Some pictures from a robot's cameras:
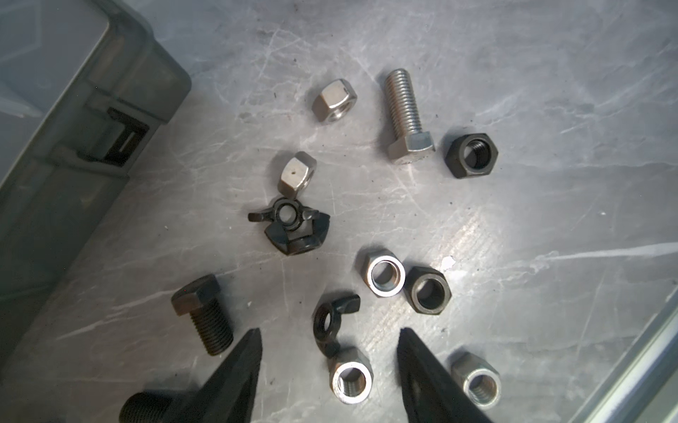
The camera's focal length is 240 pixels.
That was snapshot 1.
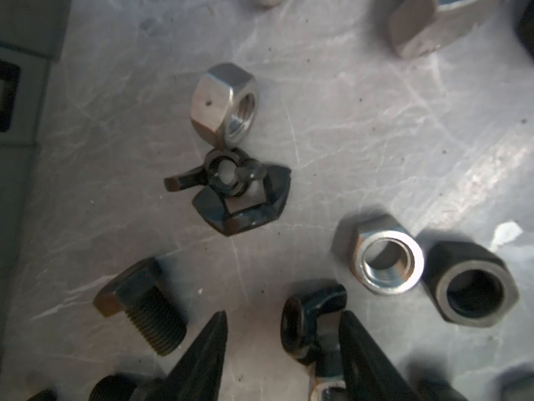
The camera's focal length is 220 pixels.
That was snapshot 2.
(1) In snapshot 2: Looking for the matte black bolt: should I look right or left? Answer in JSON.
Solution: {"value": "left"}
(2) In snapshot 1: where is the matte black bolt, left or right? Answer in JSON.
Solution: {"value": "left"}
